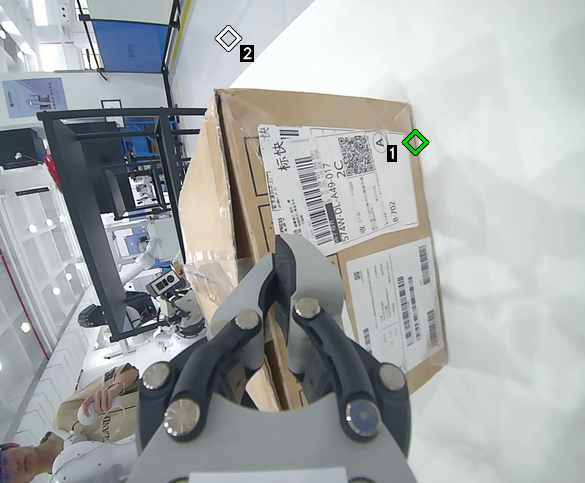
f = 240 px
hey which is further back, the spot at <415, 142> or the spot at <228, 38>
Of the spot at <415, 142> and the spot at <228, 38>, the more remote from the camera is the spot at <228, 38>.

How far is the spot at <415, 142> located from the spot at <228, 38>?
Measured point to point, the spot at <415, 142> and the spot at <228, 38> are 2.221 m apart.

